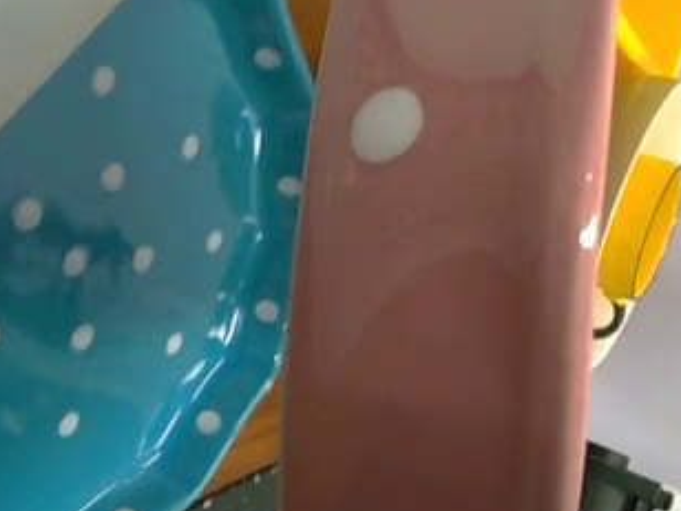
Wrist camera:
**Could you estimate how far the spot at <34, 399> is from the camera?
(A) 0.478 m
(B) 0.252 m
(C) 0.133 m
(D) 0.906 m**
B

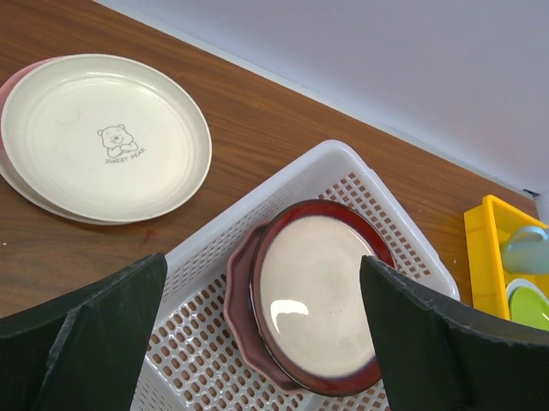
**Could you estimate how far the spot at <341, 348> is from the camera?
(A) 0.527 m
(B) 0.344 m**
B

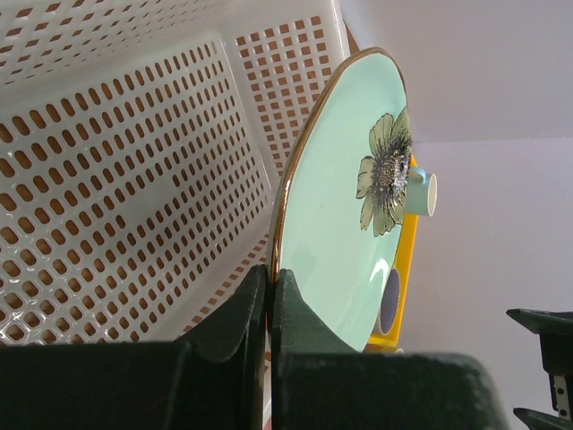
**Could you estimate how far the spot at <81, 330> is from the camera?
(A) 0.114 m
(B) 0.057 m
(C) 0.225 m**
C

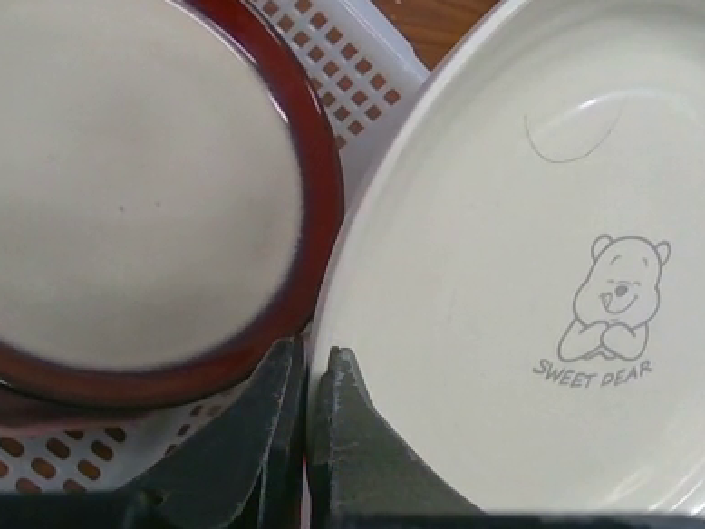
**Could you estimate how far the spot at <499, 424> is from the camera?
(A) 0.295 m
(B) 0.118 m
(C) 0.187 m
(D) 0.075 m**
C

